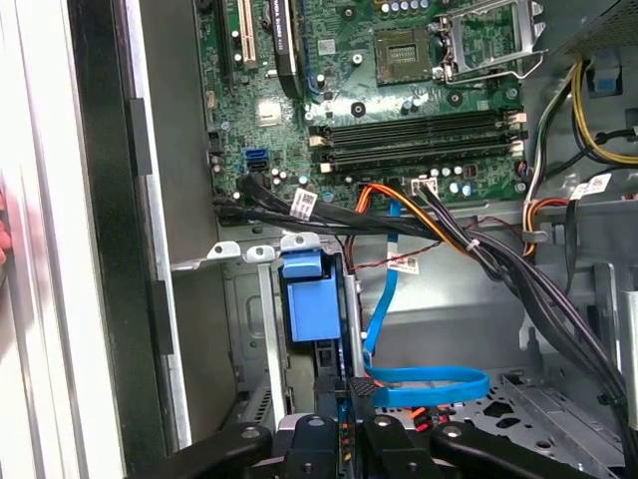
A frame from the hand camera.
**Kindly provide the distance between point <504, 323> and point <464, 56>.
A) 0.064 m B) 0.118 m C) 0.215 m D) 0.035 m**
C

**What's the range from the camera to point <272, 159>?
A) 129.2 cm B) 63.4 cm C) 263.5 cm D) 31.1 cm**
D

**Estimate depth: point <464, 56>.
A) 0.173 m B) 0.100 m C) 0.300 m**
C

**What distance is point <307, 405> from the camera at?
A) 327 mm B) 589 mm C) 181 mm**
C

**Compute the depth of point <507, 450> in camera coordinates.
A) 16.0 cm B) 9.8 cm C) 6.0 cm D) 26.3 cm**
B

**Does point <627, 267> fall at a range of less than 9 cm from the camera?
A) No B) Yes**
A

